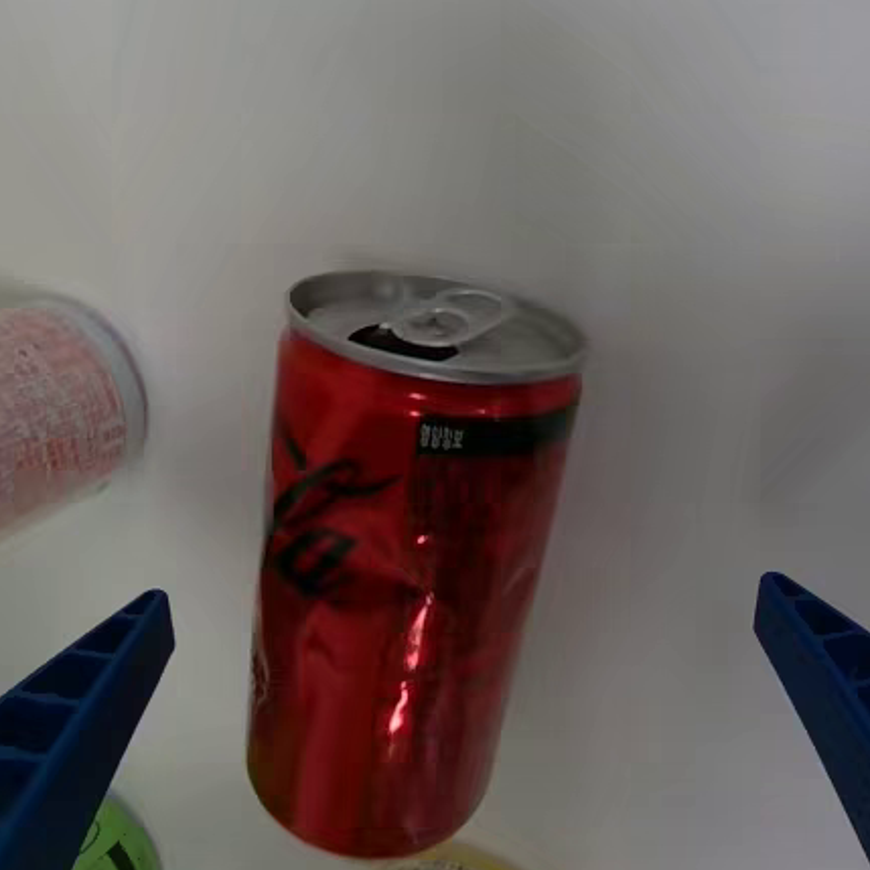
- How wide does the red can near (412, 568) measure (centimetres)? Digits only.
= 5.0
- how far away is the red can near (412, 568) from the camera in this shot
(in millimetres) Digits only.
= 126
